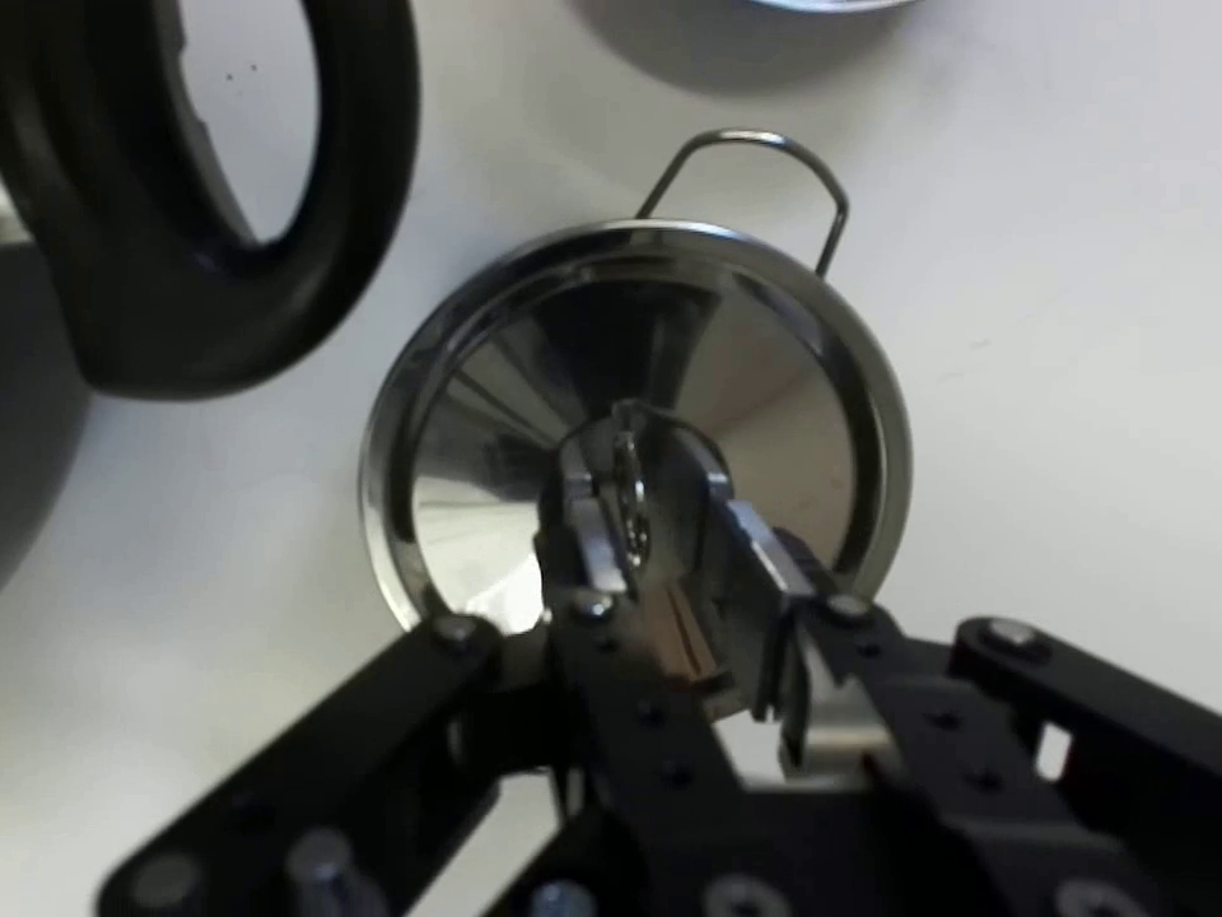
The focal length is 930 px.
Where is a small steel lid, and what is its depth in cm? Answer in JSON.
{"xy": [648, 310], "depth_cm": 16.7}
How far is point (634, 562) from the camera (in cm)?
17.9
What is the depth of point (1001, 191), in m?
0.215
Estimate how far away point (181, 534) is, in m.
0.249
